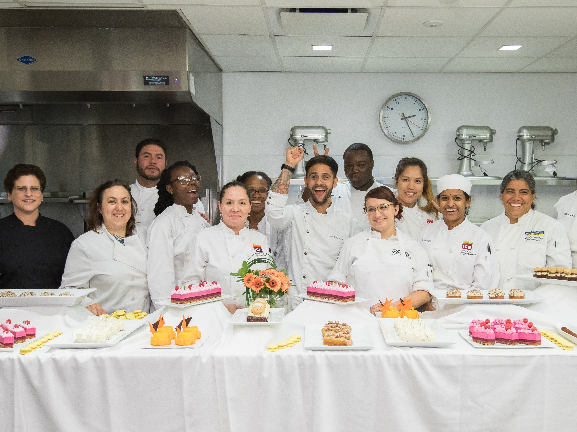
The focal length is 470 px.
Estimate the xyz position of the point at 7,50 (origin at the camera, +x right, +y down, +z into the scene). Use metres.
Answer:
(-2.16, -1.27, 3.86)

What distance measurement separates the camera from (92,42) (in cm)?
383

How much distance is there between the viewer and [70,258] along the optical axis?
281cm

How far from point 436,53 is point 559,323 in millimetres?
3018

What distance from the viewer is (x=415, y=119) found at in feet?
16.3

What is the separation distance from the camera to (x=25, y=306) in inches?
94.2

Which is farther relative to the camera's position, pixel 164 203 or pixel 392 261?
pixel 164 203

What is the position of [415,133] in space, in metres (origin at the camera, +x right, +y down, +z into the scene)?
(1.36, -0.88, 4.97)

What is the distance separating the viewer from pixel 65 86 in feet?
12.7

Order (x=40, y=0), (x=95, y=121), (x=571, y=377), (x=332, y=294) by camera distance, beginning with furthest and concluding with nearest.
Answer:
(x=95, y=121), (x=40, y=0), (x=332, y=294), (x=571, y=377)

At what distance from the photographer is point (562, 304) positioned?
229 centimetres

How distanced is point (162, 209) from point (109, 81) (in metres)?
1.15

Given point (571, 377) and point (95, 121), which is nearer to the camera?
point (571, 377)

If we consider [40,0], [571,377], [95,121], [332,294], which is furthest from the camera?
[95,121]

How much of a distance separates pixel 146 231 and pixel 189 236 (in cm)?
54

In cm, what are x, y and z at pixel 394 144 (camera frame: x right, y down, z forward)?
(115, -77, 501)

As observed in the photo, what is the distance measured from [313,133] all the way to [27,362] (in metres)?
3.44

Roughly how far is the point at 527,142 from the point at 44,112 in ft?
15.8

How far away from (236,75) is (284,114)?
0.65 meters

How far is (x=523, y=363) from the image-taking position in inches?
69.6

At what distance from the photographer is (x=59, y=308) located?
2.38 m

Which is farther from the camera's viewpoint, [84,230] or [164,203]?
[84,230]

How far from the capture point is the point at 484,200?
197 inches
